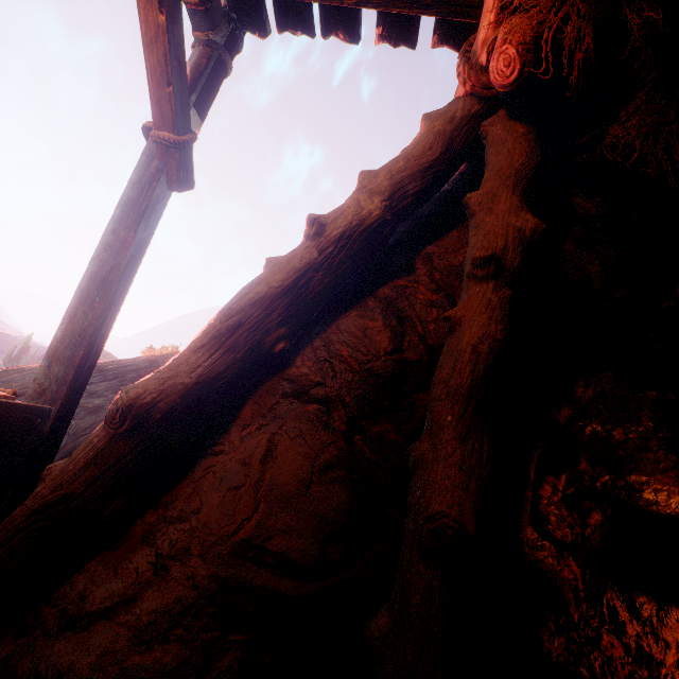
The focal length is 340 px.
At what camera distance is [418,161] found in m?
2.31

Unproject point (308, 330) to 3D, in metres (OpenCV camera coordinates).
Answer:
(-0.20, -0.06, 2.21)

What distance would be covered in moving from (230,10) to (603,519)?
181 inches

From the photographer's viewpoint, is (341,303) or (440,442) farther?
(341,303)

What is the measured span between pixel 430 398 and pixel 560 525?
108cm

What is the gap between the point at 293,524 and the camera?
1.71 metres

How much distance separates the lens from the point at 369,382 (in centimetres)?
199

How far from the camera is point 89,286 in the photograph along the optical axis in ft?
7.65

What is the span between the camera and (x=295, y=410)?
6.41ft

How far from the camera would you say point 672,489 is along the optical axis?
193cm

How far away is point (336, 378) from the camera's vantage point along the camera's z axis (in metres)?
2.01

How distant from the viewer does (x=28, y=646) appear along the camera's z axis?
153cm

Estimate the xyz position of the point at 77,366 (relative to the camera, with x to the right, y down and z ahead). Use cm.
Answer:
(-172, 18, 223)

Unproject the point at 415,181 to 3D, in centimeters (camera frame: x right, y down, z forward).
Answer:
(52, -108, 232)

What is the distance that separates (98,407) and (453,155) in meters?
4.47

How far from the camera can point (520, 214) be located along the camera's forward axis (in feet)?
6.26

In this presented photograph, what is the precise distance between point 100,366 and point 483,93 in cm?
574

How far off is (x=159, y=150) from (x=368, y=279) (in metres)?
1.82

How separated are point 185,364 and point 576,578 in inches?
95.3

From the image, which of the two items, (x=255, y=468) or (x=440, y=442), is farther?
(x=255, y=468)

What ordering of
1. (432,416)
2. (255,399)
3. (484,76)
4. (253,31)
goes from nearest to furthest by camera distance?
(432,416) < (255,399) < (484,76) < (253,31)

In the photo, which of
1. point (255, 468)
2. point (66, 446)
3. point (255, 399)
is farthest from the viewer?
point (66, 446)

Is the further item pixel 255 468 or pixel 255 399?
pixel 255 399
